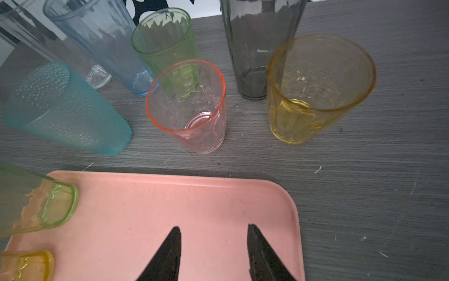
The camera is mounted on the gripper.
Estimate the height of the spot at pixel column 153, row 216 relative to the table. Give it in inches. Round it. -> roughly 0 in
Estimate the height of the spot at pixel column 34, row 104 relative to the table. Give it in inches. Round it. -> roughly 4 in
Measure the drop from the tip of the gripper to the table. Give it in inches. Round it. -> roughly 4 in
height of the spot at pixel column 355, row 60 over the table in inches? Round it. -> roughly 3 in
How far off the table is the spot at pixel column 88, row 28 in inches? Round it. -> roughly 5 in
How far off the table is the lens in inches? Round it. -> roughly 8 in
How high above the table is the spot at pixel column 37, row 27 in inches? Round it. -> roughly 5 in
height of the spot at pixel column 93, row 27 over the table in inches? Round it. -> roughly 5 in
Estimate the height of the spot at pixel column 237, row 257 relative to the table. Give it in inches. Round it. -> roughly 0 in
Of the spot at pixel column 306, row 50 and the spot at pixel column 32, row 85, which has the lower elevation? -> the spot at pixel column 306, row 50
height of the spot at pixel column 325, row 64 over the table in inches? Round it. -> roughly 3 in
